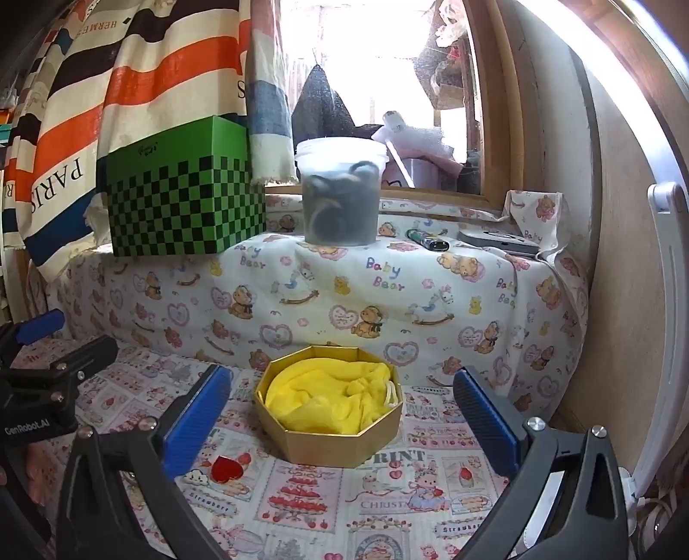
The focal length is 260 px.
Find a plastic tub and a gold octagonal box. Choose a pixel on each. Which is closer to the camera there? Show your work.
Plastic tub: at (340, 172), depth ≈ 22.1 cm
Gold octagonal box: at (321, 449), depth ≈ 15.9 cm
Depths: 15.9 < 22.1
Closer to the camera: gold octagonal box
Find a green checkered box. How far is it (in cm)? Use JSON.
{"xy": [180, 195], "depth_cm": 20.2}
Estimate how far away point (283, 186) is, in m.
0.36
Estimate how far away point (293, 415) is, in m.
0.16
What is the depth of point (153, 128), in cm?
27.2
